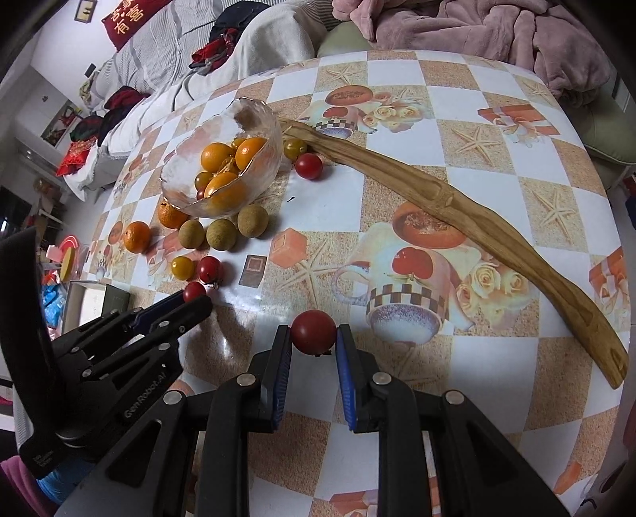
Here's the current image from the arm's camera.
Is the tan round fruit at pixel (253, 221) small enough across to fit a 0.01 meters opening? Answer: Nope
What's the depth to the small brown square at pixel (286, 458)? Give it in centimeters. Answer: Around 13 centimeters
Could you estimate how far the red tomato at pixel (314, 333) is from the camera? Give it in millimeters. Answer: Around 110 millimeters
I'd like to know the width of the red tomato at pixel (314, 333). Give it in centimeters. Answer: Around 2 centimeters
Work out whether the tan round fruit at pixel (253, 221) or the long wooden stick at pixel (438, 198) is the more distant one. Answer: The tan round fruit
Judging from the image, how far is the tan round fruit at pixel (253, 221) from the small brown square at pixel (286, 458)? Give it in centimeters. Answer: Around 17 centimeters
